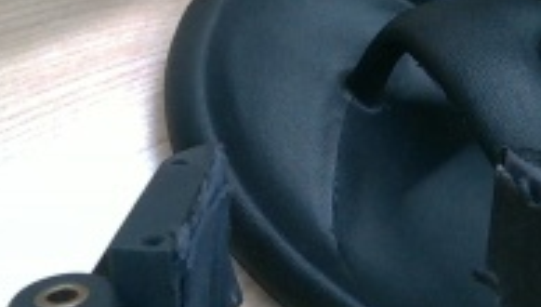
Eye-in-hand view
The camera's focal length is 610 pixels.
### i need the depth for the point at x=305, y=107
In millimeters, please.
175 mm

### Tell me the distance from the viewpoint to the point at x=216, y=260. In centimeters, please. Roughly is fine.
9 cm

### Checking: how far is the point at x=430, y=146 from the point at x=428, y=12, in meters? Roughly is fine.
0.04 m

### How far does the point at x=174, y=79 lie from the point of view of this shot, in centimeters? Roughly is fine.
17 cm

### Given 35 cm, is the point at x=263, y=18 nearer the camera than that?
yes

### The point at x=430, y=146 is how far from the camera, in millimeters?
182 mm

